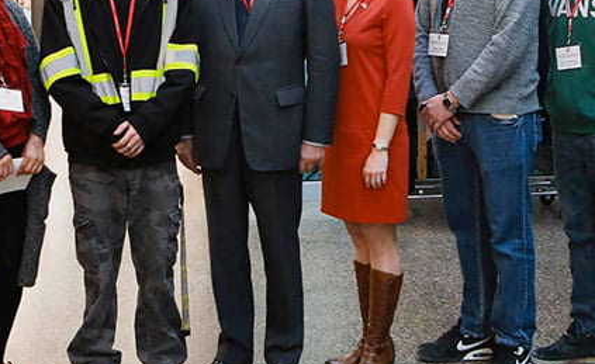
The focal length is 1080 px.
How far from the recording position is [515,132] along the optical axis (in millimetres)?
3603

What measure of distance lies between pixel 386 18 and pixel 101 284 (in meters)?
1.23

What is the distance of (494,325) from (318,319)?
92 centimetres

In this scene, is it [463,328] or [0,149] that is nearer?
[0,149]

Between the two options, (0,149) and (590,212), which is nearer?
(0,149)

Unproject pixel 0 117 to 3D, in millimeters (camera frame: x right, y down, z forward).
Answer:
(-868, -189, 3153)

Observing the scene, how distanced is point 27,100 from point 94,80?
22 cm

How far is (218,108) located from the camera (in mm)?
3439

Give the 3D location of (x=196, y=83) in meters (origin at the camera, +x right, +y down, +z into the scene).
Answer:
(-0.32, -0.31, 3.36)

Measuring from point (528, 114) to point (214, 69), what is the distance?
1.07m

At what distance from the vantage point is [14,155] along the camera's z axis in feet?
10.6

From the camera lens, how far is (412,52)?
3.52 metres

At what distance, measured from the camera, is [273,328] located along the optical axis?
11.8 feet

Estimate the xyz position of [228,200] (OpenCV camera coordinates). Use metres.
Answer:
(-0.23, 0.06, 3.56)

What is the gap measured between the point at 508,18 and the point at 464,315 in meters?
1.11

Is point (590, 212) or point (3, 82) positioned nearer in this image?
point (3, 82)

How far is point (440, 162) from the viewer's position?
3854 mm

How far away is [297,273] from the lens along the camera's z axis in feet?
11.9

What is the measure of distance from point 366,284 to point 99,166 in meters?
1.05

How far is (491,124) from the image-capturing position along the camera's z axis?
3.61 metres

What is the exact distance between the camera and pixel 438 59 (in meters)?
3.77
